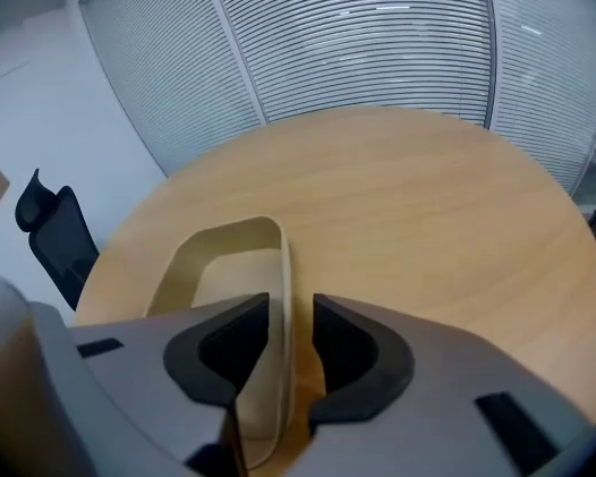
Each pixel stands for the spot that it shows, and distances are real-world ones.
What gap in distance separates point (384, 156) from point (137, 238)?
1.761 feet

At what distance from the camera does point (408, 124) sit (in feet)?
0.994

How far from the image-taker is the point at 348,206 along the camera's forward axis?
196 mm

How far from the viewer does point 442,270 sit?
0.121m

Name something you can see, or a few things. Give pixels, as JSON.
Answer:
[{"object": "container", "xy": [220, 257]}]

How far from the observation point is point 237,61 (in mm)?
487

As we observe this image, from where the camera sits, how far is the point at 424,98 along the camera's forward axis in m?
0.459

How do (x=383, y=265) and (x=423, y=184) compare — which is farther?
(x=423, y=184)

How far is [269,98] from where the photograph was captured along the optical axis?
2.036ft

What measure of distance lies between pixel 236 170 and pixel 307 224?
270mm

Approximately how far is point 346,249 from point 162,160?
1.590 m

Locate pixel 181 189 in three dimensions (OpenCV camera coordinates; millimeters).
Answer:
(-319, -126, 401)

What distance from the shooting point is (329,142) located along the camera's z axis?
1.072 feet

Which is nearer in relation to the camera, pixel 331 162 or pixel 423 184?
pixel 423 184

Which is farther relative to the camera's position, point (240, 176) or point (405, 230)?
point (240, 176)

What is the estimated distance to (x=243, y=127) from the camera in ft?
2.528

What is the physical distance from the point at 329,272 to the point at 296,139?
0.365m

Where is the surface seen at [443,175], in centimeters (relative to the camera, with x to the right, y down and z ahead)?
(20.0, -8.0, 18.2)
